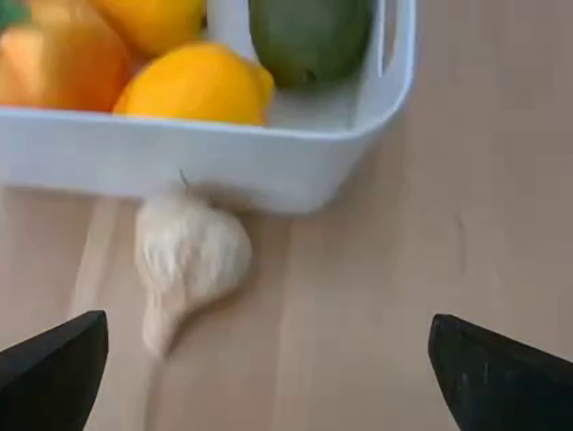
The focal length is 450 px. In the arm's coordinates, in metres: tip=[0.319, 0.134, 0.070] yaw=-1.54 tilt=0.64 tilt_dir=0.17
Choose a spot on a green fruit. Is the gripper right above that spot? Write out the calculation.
Green fruit: pixel (309, 33)
Spot straight below the gripper: (279, 351)
Offset right in the image ≈ 0.017 m
Offset up in the image ≈ 0.119 m
Image right, in the arm's axes = (cos(yaw), sin(yaw)) = (cos(-1.54), sin(-1.54)) = (0.031, -1.000)
Image up, in the arm's axes = (-sin(yaw), cos(yaw)) = (1.000, 0.031)
Move = offset right × image right + offset up × image up = 0.017 × (0.031, -1.000) + 0.119 × (1.000, 0.031) = (0.120, -0.013) m
Goal = tip + move = (0.319, 0.134) + (0.120, -0.013) = (0.439, 0.121) m
Distance to move = √(0.120² + (-0.013)²) = 0.121 m
Lined up (within 0.02 m)? 0.121 ≥ 0.02, so no
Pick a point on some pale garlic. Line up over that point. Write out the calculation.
Pale garlic: pixel (188, 261)
Spot straight below the gripper: (279, 351)
Offset right in the image ≈ -0.031 m
Offset up in the image ≈ 0.030 m
Image right, in the arm's axes = (cos(yaw), sin(yaw)) = (cos(-1.54), sin(-1.54)) = (0.031, -1.000)
Image up, in the arm's axes = (-sin(yaw), cos(yaw)) = (1.000, 0.031)
Move = offset right × image right + offset up × image up = -0.031 × (0.031, -1.000) + 0.030 × (1.000, 0.031) = (0.029, 0.032) m
Goal = tip + move = (0.319, 0.134) + (0.029, 0.032) = (0.348, 0.166) m
Distance to move = √(0.029² + 0.032²) = 0.043 m
Lined up before moving (within 0.02 m)? 0.043 ≥ 0.02, so no
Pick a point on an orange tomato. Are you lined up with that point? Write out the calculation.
Orange tomato: pixel (25, 55)
Spot straight below the gripper: (279, 351)
Offset right in the image ≈ -0.086 m
Offset up in the image ≈ 0.100 m
Image right, in the arm's axes = (cos(yaw), sin(yaw)) = (cos(-1.54), sin(-1.54)) = (0.031, -1.000)
Image up, in the arm's axes = (-sin(yaw), cos(yaw)) = (1.000, 0.031)
Move = offset right × image right + offset up × image up = -0.086 × (0.031, -1.000) + 0.100 × (1.000, 0.031) = (0.097, 0.089) m
Goal = tip + move = (0.319, 0.134) + (0.097, 0.089) = (0.416, 0.223) m
Distance to move = √(0.097² + 0.089²) = 0.132 m
Lined up (within 0.02 m)? 0.132 ≥ 0.02, so no
